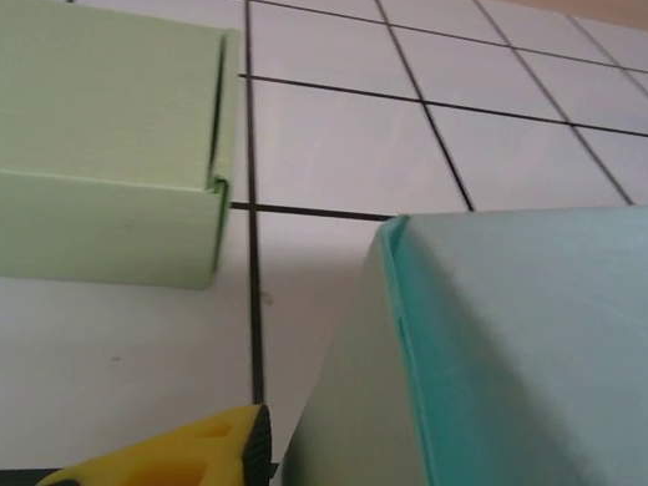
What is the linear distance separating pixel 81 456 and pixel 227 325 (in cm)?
5.4

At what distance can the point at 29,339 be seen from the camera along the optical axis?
0.450 feet

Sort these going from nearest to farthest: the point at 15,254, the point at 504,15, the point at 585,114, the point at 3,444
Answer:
the point at 3,444 < the point at 15,254 < the point at 585,114 < the point at 504,15

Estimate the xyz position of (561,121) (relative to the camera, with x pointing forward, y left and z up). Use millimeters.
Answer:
(310, -148, 76)

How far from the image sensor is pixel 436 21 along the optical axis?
37.7 cm

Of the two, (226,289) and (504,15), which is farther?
(504,15)

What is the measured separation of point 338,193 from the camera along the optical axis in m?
0.212

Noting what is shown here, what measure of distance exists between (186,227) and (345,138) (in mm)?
120

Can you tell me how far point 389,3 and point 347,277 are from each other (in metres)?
0.284

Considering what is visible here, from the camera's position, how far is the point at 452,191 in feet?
0.763

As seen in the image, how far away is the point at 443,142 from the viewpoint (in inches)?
10.26

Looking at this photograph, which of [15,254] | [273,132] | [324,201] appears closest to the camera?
[15,254]

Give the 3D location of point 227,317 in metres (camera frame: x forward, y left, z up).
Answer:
(0.158, 0.031, -0.024)

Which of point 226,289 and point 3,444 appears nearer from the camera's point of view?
point 3,444

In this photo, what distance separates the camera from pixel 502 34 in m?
0.392

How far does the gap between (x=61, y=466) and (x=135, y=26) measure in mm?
156

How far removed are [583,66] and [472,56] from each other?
0.336 ft

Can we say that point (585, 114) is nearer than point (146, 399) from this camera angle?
No

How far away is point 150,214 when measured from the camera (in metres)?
0.139

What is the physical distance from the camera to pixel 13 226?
13.6cm

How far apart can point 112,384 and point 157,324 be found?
0.022 metres

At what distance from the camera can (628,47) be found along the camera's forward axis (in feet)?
1.439

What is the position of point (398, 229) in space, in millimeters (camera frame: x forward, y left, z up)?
(80, -12, 2)
